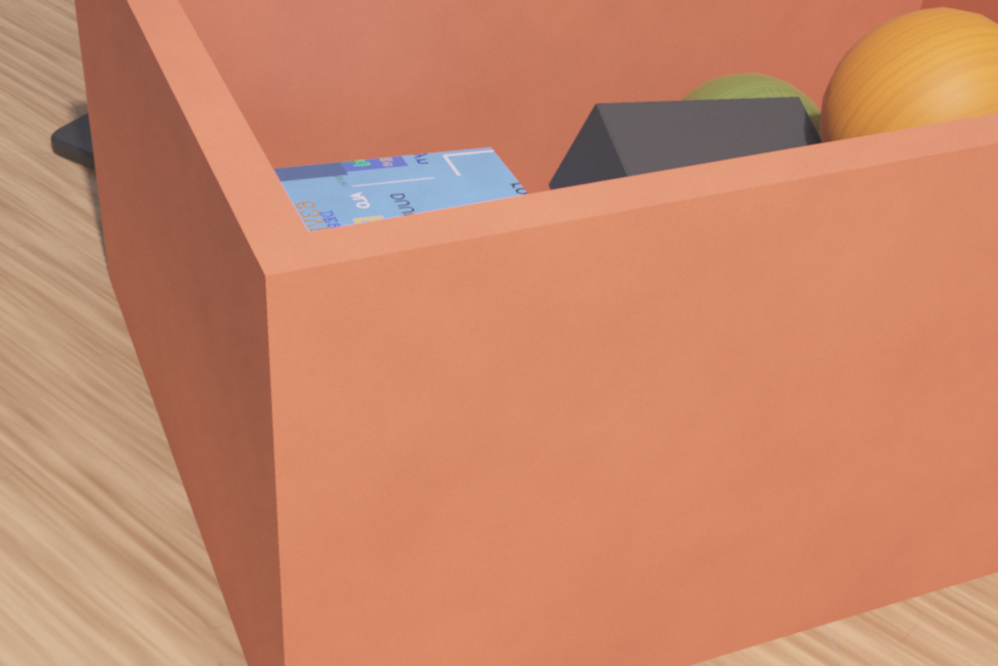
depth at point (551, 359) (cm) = 35.2
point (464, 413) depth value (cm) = 35.1
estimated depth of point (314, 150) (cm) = 58.4
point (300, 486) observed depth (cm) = 34.4
